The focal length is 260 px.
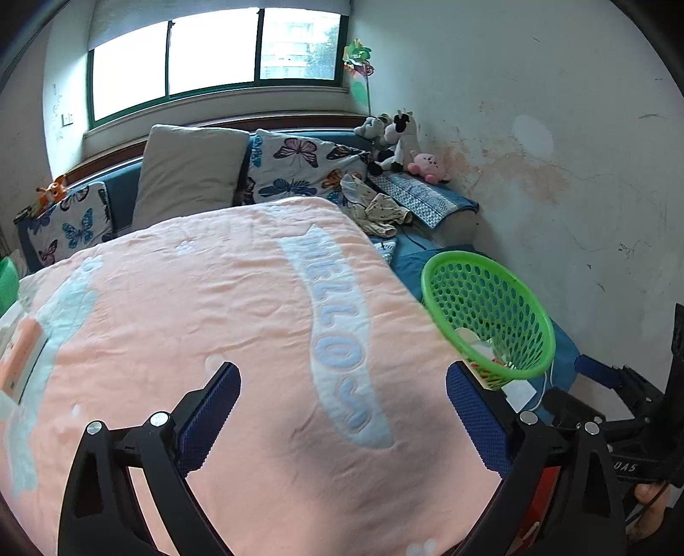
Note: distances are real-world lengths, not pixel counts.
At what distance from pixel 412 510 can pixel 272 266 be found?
376 mm

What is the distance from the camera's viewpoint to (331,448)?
0.708ft

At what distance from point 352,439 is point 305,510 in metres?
0.09

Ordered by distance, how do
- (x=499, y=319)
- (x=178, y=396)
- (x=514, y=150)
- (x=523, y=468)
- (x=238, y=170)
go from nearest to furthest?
(x=523, y=468) < (x=178, y=396) < (x=499, y=319) < (x=514, y=150) < (x=238, y=170)

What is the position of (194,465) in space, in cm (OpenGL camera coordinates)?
(-4.8, -5.7, -6.2)

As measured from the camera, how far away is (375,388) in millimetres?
268

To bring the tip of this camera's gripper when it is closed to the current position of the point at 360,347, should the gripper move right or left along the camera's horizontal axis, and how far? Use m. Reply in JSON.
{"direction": "right", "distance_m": 0.024}

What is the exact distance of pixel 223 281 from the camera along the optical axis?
0.37 m

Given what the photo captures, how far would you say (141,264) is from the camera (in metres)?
0.39

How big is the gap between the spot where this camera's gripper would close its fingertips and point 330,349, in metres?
0.17

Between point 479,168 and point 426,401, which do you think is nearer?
point 426,401

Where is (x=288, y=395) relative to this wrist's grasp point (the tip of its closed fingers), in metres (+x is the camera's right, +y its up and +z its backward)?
(-0.054, -0.073, -0.123)

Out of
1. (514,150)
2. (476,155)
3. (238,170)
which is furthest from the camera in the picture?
(238,170)

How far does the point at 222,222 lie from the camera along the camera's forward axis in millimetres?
502

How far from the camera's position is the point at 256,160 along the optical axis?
106.3 cm

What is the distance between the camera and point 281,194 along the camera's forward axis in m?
1.12

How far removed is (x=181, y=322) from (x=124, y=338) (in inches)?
3.85

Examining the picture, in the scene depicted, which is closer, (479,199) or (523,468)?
(523,468)

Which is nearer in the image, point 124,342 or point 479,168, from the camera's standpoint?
point 124,342

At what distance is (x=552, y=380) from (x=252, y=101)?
223.1 cm

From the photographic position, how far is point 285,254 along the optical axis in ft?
1.42

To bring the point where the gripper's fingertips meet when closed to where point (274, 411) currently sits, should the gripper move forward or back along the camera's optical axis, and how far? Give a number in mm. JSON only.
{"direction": "forward", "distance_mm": 108}

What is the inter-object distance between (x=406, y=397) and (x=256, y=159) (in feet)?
3.83

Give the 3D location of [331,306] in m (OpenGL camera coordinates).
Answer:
(-0.013, -0.021, -0.355)

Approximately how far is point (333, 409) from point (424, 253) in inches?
34.47

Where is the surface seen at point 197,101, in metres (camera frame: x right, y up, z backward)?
(-0.985, 1.303, -1.253)

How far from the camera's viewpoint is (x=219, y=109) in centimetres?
136.5
